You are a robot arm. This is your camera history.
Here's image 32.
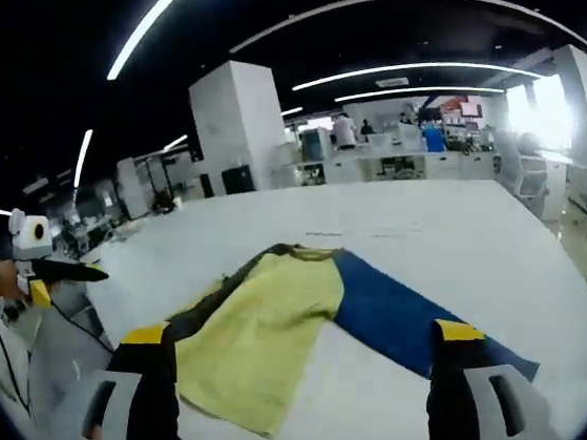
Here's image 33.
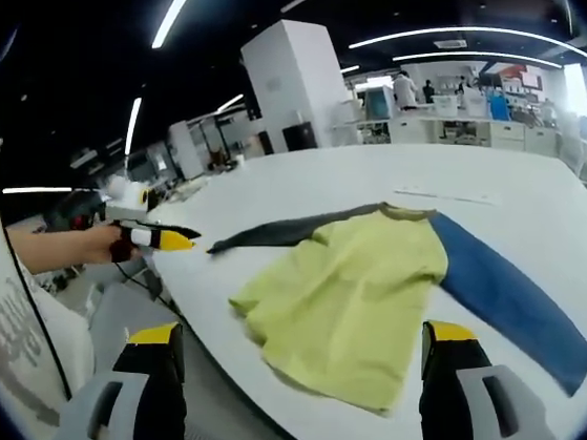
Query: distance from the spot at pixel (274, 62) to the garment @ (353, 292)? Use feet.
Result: 11.2 ft.
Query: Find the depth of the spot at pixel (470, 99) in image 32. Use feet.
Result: 16.2 ft.
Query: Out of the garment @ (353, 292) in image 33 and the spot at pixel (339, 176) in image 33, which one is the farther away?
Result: The spot at pixel (339, 176) in image 33.
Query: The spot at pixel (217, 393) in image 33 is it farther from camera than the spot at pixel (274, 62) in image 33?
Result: No.
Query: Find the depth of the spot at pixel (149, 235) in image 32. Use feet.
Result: 3.6 ft.
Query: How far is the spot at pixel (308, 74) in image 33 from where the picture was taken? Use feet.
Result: 8.5 ft.
